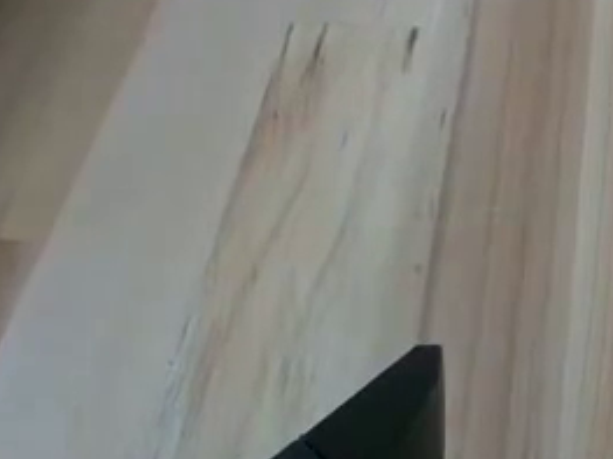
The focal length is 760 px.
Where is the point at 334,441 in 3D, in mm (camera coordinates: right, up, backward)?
(3, -21, -74)

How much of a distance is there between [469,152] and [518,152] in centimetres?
1.2

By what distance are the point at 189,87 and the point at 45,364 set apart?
8.4 cm

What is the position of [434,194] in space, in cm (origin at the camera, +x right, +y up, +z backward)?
(3.2, 0.9, -18.6)

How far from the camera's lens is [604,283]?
0.161m

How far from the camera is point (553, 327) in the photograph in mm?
160

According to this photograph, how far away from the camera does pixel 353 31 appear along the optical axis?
0.727 ft

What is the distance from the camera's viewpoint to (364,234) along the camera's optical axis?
0.185 metres

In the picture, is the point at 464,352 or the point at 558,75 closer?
the point at 464,352

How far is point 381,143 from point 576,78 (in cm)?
5.5

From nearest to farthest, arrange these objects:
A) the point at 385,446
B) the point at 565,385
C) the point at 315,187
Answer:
the point at 385,446 → the point at 565,385 → the point at 315,187

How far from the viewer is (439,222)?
18.1 cm

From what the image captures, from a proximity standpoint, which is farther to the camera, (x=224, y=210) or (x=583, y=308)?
(x=224, y=210)

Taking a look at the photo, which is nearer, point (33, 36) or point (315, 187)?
point (315, 187)

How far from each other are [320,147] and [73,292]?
7.0 centimetres

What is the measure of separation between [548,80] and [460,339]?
0.078 m

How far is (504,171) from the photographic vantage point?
184 mm

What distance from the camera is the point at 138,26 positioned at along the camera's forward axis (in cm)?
24.4

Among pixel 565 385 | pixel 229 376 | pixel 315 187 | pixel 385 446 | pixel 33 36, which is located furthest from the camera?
pixel 33 36

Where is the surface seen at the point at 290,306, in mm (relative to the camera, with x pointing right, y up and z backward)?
(-3, -18, -180)

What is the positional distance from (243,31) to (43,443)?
0.124 meters

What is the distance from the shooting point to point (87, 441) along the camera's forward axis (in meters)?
0.176

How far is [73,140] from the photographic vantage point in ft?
0.738
